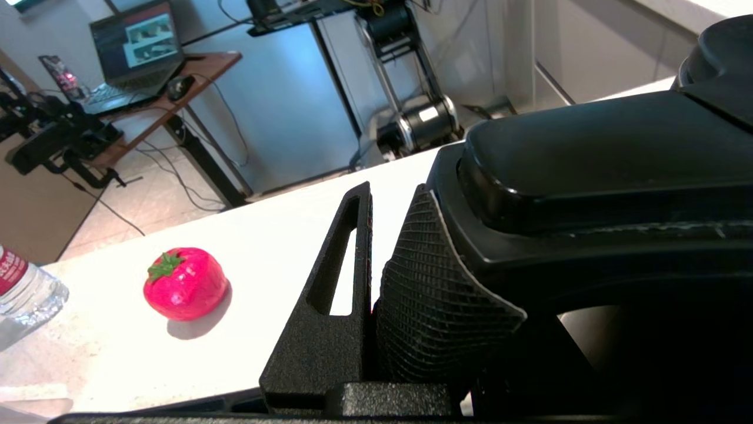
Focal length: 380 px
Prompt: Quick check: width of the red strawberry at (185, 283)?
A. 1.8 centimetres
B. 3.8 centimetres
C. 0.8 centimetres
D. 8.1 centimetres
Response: D.

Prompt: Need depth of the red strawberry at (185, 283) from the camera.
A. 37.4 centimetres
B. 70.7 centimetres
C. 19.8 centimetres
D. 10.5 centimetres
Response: A.

